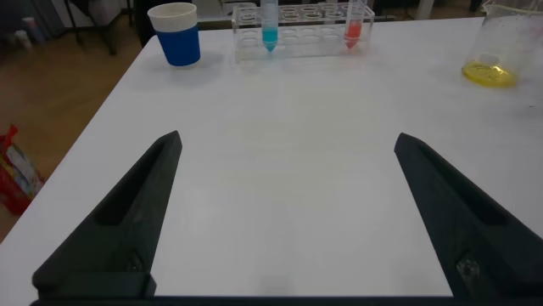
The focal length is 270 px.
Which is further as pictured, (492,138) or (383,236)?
(492,138)

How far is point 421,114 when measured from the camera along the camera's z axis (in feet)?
1.21

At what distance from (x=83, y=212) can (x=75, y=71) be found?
2347 mm

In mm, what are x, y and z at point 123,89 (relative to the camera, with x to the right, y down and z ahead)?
(-231, -100, 439)

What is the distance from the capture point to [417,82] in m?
0.43

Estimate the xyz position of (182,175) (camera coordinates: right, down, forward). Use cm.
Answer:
(-9.3, 2.6, 30.4)

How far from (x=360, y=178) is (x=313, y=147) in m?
0.07

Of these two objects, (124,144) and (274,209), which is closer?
(274,209)

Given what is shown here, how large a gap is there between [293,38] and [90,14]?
2218 millimetres

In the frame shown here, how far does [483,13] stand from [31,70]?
13.380 feet

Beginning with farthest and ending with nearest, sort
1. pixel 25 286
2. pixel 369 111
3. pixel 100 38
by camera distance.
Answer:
pixel 100 38 → pixel 369 111 → pixel 25 286

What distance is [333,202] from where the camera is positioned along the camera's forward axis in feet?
0.89

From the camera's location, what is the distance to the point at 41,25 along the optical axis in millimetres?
2540

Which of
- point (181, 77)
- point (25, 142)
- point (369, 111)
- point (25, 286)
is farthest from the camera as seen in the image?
point (25, 142)

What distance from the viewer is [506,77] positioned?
0.39 meters

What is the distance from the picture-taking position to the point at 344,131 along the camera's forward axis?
348 millimetres

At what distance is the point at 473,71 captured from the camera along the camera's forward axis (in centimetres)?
41.3

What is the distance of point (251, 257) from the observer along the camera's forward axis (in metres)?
0.23

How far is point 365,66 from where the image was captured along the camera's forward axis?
469 mm

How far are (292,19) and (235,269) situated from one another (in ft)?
1.41

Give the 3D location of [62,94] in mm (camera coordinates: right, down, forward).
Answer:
(-1404, -392, 1863)

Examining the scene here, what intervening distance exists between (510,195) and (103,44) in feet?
9.74

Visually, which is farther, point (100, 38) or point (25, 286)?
point (100, 38)
